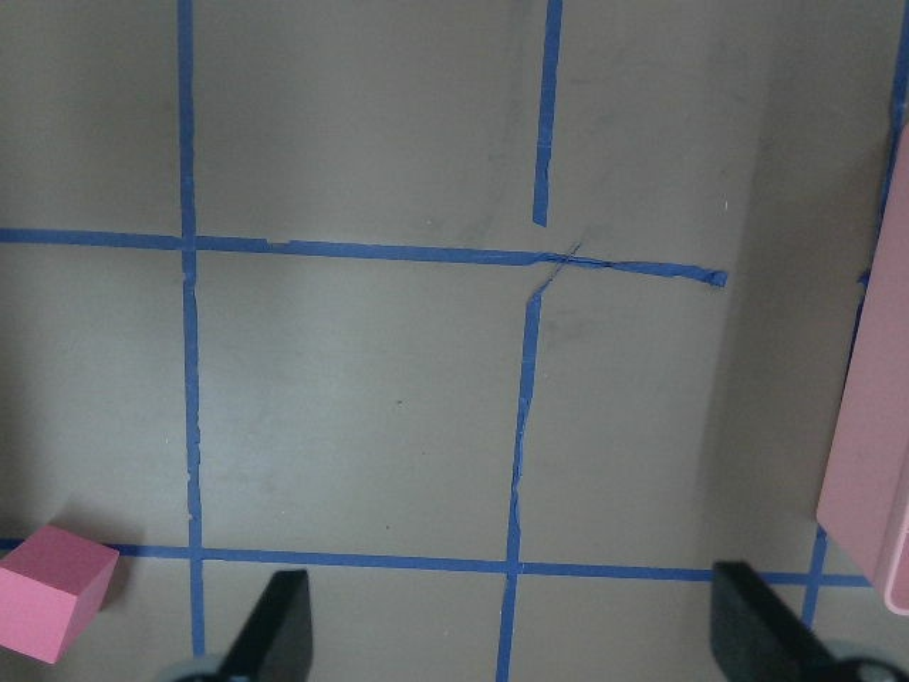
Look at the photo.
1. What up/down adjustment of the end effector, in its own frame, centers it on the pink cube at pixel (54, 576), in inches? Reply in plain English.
Move the gripper 5.2 inches down.
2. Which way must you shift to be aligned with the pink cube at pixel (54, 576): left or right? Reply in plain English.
left
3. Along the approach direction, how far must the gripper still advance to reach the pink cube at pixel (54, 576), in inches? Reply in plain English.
10.9 inches more.
